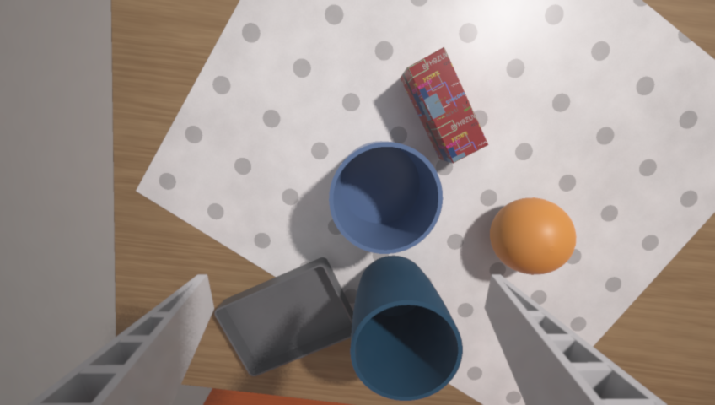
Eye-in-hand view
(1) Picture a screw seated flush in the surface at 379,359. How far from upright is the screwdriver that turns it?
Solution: Roughly 88 deg.
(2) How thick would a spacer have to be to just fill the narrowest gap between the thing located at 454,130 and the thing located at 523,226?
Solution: Roughly 5.9 cm.
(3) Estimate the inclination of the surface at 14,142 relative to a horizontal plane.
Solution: Roughly 0 deg.
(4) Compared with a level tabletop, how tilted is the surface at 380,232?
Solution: Roughly 89 deg.
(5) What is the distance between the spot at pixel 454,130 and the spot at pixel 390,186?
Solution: Roughly 7.9 cm.
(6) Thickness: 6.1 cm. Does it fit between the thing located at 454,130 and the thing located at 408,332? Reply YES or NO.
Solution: YES.
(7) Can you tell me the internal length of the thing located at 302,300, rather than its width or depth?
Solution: Roughly 11.5 cm.
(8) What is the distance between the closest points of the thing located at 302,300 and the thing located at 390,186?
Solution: Roughly 5.1 cm.
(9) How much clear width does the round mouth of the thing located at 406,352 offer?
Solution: Roughly 7.3 cm.
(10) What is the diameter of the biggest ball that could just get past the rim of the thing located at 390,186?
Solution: Roughly 7.5 cm.
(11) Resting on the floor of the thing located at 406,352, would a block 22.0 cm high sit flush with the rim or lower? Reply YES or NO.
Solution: NO.
